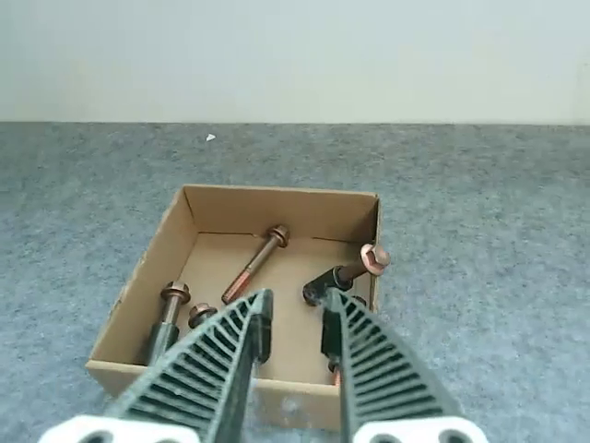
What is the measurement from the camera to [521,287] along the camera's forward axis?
0.29m

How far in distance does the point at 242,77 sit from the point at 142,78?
0.364 ft

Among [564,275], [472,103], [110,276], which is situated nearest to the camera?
[564,275]

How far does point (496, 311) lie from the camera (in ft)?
0.91

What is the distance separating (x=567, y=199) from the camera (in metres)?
0.35

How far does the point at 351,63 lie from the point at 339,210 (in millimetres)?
177

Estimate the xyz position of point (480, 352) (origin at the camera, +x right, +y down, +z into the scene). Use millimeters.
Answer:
(108, 81, 258)

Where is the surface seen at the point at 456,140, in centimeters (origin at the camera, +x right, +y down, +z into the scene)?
(15.0, -8.1, 41.5)

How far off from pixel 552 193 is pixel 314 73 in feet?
0.80

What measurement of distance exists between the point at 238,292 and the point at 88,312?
0.363ft

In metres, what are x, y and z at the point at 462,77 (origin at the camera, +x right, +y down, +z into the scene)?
(0.150, -0.139, 0.401)

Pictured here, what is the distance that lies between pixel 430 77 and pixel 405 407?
1.255 feet

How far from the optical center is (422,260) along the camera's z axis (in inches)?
12.30

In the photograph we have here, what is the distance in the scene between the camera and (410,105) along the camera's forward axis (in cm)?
42.8

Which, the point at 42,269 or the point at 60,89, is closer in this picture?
the point at 42,269

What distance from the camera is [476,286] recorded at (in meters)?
0.29

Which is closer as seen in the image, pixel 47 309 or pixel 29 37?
pixel 47 309

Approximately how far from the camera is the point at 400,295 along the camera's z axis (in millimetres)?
292

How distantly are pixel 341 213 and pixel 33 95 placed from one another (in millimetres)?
406

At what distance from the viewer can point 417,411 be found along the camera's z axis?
0.08 m

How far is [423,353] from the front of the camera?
0.26 metres

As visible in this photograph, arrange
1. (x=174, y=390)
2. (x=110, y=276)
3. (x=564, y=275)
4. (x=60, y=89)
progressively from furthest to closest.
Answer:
(x=60, y=89) → (x=110, y=276) → (x=564, y=275) → (x=174, y=390)

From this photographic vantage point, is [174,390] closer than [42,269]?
Yes
